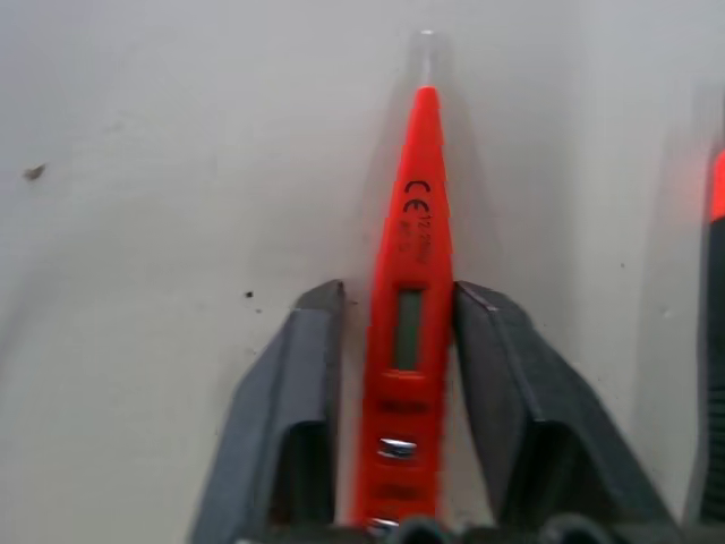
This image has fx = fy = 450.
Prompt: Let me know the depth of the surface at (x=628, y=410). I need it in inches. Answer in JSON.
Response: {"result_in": 3.9}

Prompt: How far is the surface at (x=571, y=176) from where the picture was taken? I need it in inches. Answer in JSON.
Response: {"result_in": 4.2}

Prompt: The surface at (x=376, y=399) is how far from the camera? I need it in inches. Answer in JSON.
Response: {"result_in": 3.7}

